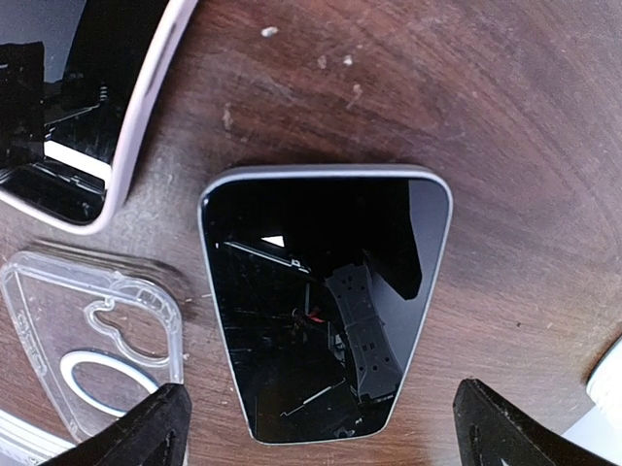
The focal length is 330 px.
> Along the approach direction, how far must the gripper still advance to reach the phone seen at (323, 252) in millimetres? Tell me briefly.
Approximately 22 mm.
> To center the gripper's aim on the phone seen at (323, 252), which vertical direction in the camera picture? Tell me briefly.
I'd say up.
